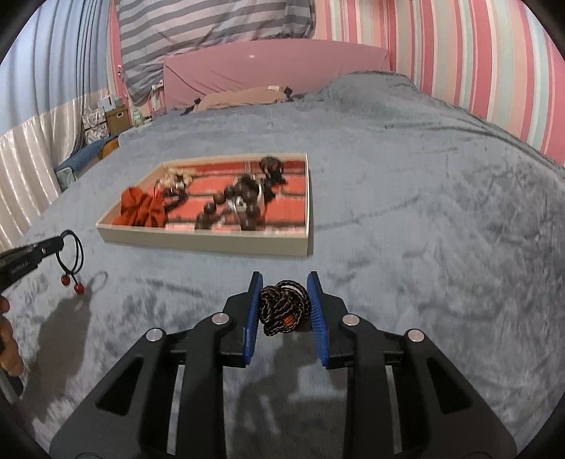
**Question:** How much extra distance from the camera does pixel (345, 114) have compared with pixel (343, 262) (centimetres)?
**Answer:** 68.7 cm.

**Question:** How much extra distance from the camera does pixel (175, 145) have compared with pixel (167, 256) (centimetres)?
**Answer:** 41.5 cm.

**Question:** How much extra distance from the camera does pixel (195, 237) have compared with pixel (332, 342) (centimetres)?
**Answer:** 17.2 cm.

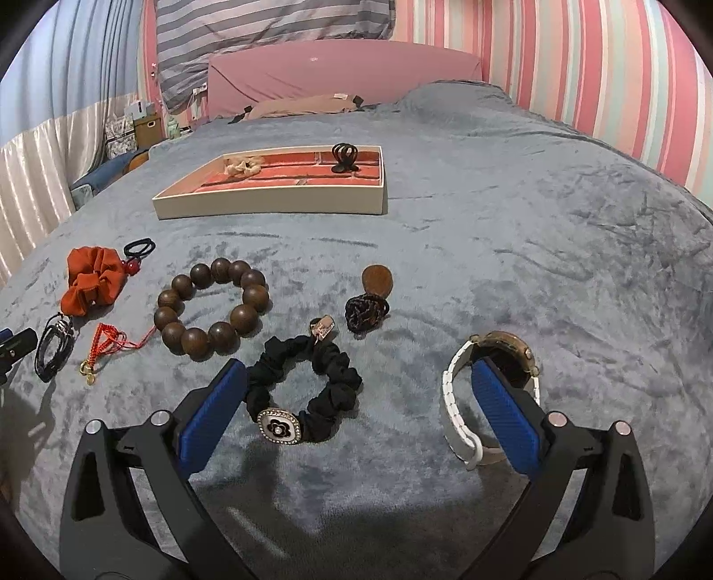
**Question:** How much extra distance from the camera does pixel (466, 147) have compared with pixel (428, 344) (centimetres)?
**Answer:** 45.6 cm.

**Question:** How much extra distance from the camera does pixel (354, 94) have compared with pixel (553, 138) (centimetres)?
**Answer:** 108.4 cm.

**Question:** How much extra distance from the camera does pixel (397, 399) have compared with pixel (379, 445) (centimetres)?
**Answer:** 2.1 cm.

